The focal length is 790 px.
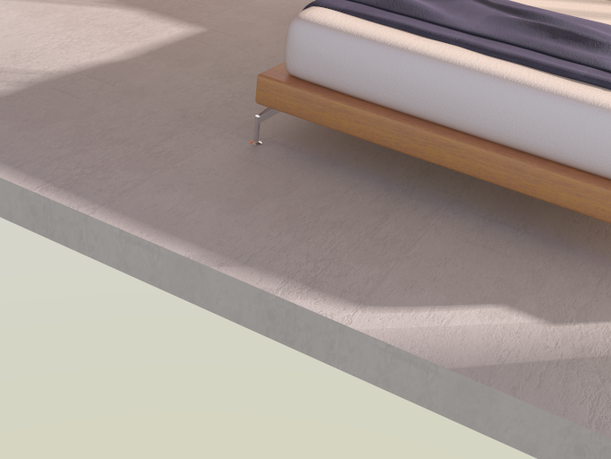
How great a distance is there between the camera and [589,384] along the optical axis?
7.47 ft

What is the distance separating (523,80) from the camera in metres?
2.76

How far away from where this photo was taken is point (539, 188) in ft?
9.22

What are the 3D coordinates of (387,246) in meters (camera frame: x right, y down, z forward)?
(0.29, 0.06, 2.80)

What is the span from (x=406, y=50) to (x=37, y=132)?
1507 mm

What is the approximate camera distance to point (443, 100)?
2.90 metres

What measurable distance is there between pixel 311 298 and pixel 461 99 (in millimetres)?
952

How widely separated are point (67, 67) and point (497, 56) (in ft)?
6.79

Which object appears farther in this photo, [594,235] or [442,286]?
[594,235]

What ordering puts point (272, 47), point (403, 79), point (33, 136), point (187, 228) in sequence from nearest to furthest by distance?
point (187, 228) < point (403, 79) < point (33, 136) < point (272, 47)

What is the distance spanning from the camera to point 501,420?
88.7 inches

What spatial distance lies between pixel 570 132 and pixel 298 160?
3.64 ft

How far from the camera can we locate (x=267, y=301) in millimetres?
2516

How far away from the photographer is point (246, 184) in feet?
10.1

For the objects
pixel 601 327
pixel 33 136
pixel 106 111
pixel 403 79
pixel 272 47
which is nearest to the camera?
pixel 601 327

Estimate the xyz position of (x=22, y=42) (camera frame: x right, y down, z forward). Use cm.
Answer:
(-141, -94, 406)

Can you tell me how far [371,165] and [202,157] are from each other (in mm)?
699

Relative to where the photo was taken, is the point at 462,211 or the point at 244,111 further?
the point at 244,111

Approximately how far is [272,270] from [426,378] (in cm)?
62

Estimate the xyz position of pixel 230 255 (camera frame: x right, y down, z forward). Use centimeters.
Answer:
(-25, 9, 265)

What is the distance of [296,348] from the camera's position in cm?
254

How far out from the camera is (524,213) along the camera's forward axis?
10.2 feet

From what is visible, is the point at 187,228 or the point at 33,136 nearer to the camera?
the point at 187,228
